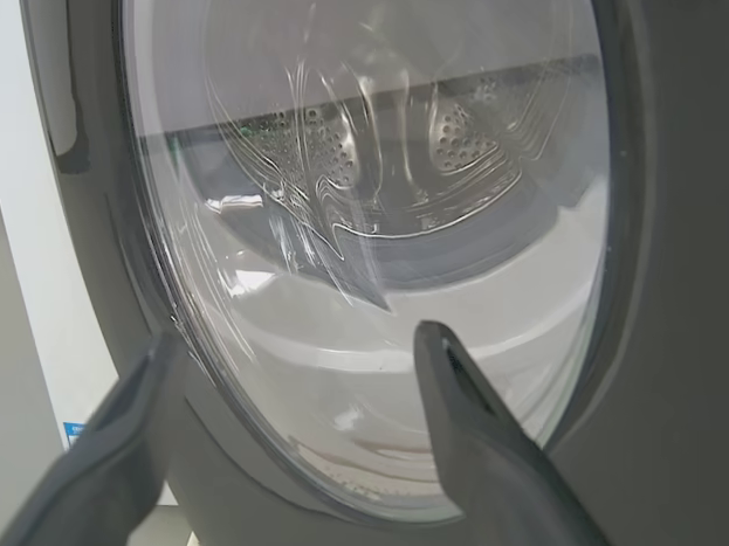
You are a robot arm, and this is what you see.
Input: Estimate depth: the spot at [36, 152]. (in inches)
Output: 15.3
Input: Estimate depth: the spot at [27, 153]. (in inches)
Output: 15.3
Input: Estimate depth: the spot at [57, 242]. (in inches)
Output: 16.7
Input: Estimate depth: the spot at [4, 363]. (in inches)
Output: 30.1
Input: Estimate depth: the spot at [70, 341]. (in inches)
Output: 18.7
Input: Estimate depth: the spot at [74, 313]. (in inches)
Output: 18.1
